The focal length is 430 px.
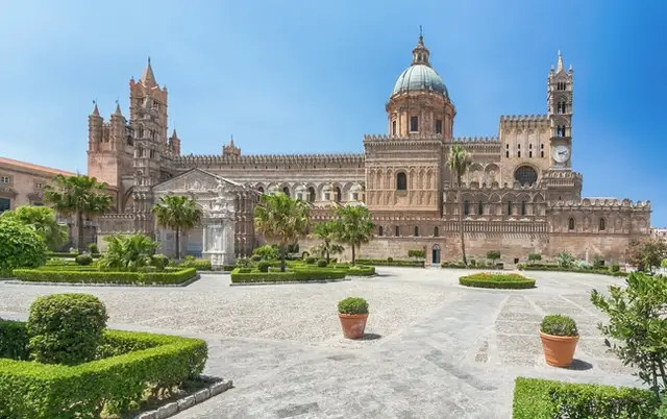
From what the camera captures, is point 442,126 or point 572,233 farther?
point 442,126

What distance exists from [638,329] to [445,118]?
195 ft

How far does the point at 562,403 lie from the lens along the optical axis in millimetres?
6273

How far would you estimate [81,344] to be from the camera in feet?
24.9

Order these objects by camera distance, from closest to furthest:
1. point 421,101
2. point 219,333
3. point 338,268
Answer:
point 219,333, point 338,268, point 421,101

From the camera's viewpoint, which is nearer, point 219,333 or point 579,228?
point 219,333

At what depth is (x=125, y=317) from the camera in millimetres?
16219

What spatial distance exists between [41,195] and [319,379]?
62.9m

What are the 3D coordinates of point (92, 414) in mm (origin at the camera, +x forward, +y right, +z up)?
(6551, -3652, -3100)

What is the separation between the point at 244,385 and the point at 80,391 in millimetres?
3180

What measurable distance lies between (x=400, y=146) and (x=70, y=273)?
135 ft

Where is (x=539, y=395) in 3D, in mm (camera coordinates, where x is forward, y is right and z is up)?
(6453, 3069, -2774)

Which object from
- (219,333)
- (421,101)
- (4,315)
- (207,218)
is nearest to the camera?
(219,333)

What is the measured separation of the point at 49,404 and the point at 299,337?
7675mm

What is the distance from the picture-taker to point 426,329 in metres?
13.9

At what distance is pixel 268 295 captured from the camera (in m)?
22.8

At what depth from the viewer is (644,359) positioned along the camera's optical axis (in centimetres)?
605

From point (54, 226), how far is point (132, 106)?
39.6 meters

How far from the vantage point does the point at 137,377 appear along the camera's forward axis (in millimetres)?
7125

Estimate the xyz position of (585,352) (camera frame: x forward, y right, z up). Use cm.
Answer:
(1149, 668, -381)

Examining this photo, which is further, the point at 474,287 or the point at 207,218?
the point at 207,218

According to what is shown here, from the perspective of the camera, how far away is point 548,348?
33.6 ft

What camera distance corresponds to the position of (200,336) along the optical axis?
13.0 metres
